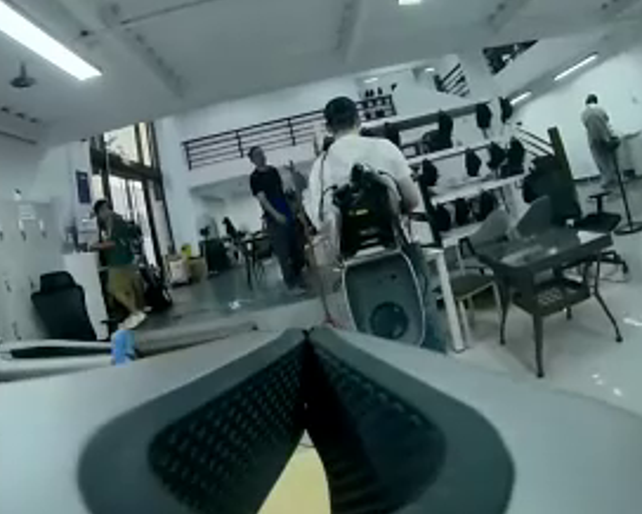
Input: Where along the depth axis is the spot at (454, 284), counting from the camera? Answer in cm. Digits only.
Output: 256
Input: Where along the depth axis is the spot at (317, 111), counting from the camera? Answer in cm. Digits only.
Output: 427
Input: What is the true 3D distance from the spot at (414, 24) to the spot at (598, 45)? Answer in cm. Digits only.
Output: 256
